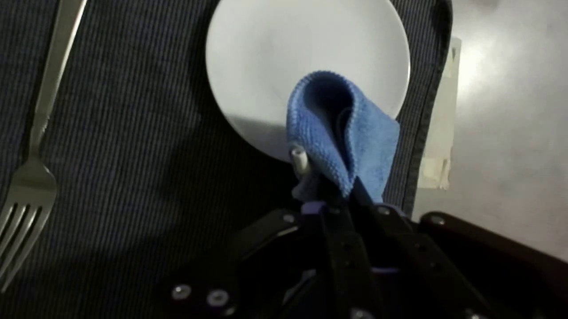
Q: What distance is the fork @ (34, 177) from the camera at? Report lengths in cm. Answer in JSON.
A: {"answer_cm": 19.2}
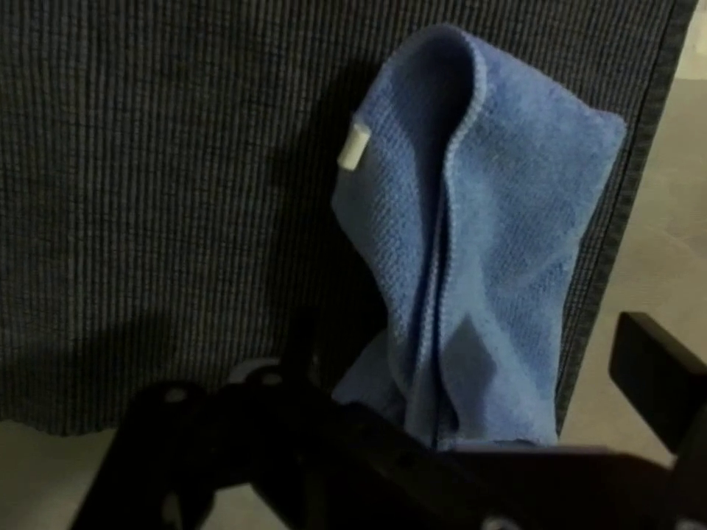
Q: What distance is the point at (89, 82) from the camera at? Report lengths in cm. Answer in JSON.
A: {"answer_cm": 18.5}
